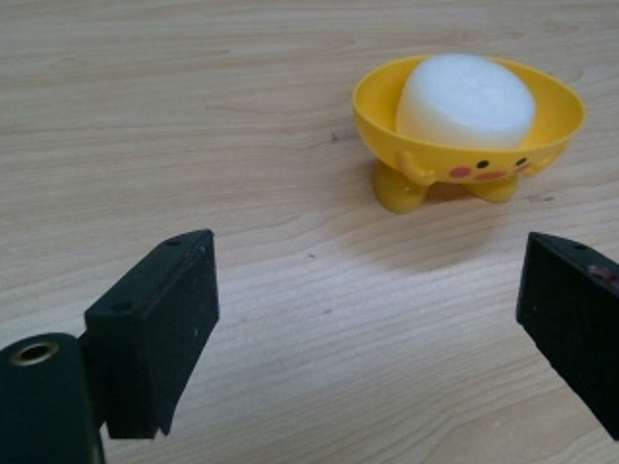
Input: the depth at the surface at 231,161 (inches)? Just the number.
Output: 9.5
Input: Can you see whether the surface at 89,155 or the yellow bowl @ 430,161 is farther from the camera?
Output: surface at 89,155
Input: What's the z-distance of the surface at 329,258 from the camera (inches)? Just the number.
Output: 8.3
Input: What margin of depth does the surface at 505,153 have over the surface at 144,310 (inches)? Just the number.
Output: 4.8
